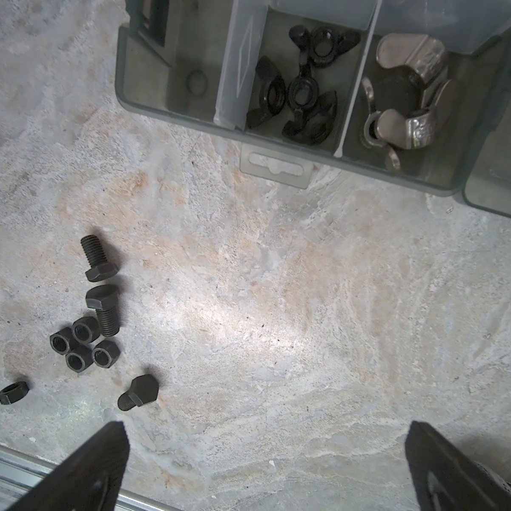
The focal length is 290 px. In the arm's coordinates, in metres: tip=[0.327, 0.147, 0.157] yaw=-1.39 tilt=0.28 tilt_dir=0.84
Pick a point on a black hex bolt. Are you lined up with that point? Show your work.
Black hex bolt: pixel (104, 268)
Going straight down, the gripper lands at: (293, 293)
Gap right in the image ≈ -0.153 m
Gap up in the image ≈ 0.018 m
Image right, in the arm's axes = (cos(yaw), sin(yaw)) = (cos(-1.39), sin(-1.39)) = (0.180, -0.984)
Image up, in the arm's axes = (-sin(yaw), cos(yaw)) = (0.984, 0.180)
Move = gap right · image right + gap up · image up = -0.153 · (0.180, -0.984) + 0.018 · (0.984, 0.180) = (-0.010, 0.154) m
New position = tip + move = (0.327, 0.147) + (-0.010, 0.154) = (0.317, 0.301) m
Distance to move = √((-0.010)² + 0.154²) = 0.154 m
Lined up (within 0.02 m)? 0.154 ≥ 0.02, so no
